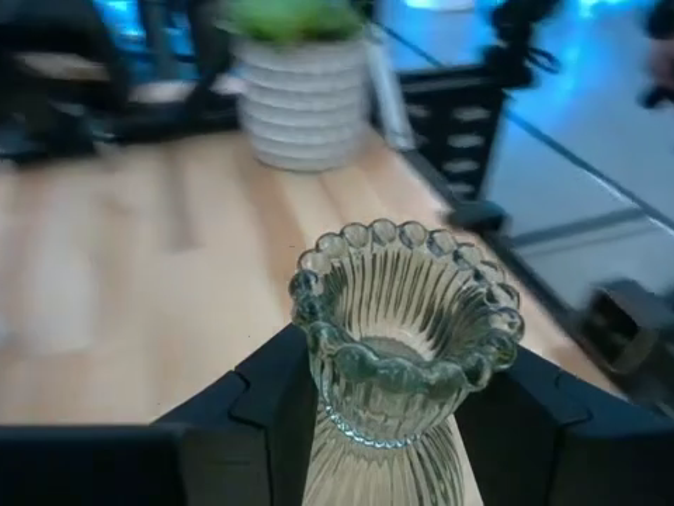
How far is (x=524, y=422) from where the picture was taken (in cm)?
6.7

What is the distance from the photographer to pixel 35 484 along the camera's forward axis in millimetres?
36

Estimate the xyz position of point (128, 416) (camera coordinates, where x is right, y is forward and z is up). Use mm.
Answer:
(-131, 285, -103)

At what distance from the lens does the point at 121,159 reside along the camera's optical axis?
541 mm

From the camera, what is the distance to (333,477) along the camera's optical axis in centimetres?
10.3

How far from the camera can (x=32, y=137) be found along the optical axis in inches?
20.73

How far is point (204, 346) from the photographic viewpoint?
327 mm

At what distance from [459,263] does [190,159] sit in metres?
0.505

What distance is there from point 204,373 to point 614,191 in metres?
2.033

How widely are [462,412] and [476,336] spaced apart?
1.9 centimetres

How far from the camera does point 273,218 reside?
447mm

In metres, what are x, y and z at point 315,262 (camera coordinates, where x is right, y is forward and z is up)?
(-0.004, 0.088, -0.002)

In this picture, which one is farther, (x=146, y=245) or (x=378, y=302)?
(x=146, y=245)

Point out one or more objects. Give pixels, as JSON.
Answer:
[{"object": "pale green ribbed glass holder", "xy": [403, 338]}]

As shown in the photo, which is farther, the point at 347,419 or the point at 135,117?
the point at 135,117

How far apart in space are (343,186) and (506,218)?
0.171 meters

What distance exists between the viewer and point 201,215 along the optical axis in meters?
0.452

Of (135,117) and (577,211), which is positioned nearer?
(135,117)
